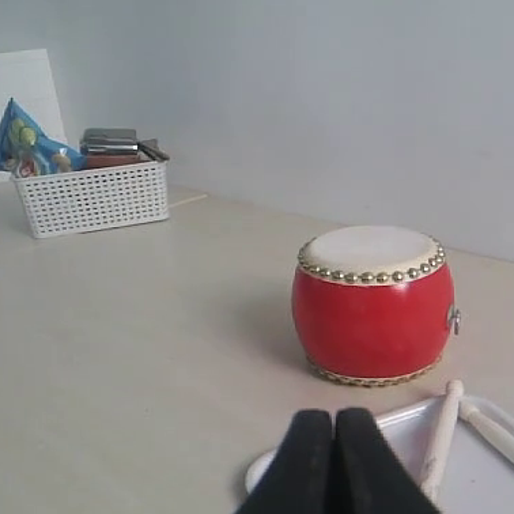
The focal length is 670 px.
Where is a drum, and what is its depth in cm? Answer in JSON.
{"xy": [375, 316], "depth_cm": 51.7}
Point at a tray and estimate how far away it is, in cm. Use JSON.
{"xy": [490, 502], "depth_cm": 41.8}
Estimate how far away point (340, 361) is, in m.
0.55
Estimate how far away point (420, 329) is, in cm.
53.0
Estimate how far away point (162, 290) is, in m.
0.78
